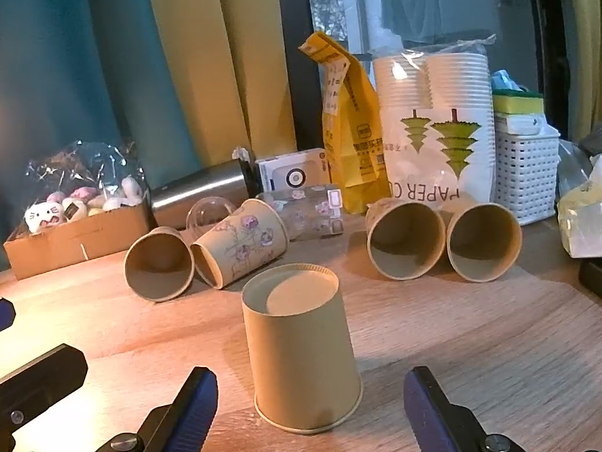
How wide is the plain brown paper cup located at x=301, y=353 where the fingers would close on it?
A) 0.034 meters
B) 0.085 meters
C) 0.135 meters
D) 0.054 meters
D

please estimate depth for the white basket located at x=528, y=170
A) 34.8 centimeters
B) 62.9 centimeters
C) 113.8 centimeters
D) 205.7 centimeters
A

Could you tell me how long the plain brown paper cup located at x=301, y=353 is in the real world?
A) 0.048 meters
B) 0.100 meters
B

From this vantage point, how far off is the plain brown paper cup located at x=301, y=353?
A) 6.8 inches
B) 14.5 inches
A

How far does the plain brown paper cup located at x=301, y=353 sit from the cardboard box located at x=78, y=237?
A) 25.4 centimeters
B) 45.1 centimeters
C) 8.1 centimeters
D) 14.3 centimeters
B

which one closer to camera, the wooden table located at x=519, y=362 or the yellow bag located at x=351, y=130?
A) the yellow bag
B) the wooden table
B

